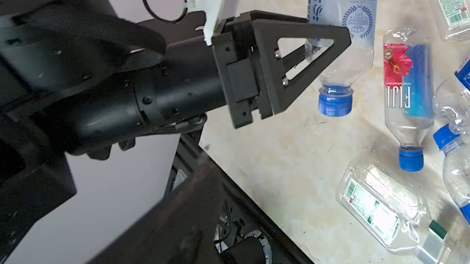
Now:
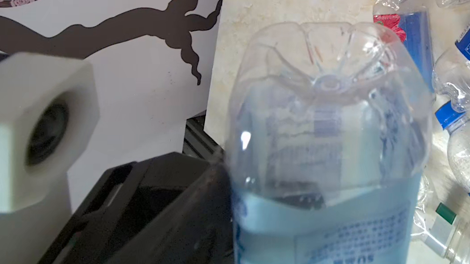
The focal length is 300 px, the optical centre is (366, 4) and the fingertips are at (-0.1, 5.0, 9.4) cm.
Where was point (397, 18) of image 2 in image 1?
[405, 48]
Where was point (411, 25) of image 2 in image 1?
[418, 55]
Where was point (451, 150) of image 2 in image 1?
[446, 169]
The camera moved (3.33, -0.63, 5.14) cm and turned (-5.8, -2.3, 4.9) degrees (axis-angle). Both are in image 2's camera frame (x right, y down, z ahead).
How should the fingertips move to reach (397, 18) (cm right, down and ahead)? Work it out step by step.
Same point in image 1: (405, 48)
Lens distortion: small
Without the rotation = (405, 48) rotated by (5.8, 2.3, -4.9) degrees = (419, 14)
Parallax in x = 419 - 397 = 22 px
Pixels from centre = 419 - 366 = 53 px
Depth = (focal length · move right - pixels from centre · move ahead) / parallax = (300 · 3.33 - 53 · 5.14) / 22 = (999 - 272.42) / 22 = 726.58 / 22 = 33.0 cm
Right of the camera = (x - centre x) · depth / focal length = (397 - 366) · 33.0 / 300 = 3.4 cm
Down from the camera = (y - centre y) · depth / focal length = (18 - 4) · 33.0 / 300 = 1.5 cm
From the fingertips = (right, down, depth) - fingertips = (3.4, 1.5, 33.0) - (-0.1, 5.0, 9.4) = (3.5, -3.5, 23.6) cm
Between the fingers? no
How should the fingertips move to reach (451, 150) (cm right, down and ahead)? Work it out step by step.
Same point in image 1: (446, 169)
Lens distortion: small, but non-square pixels can throw off triangulation
Depth by eye ≈ 30.4 cm
Right of the camera ≈ 8.7 cm
Down from the camera ≈ 13.9 cm
From the fingertips = (right, down, depth) - fingertips = (8.7, 13.9, 30.4) - (-0.1, 5.0, 9.4) = (8.8, 8.9, 21.0) cm
Between the fingers? no
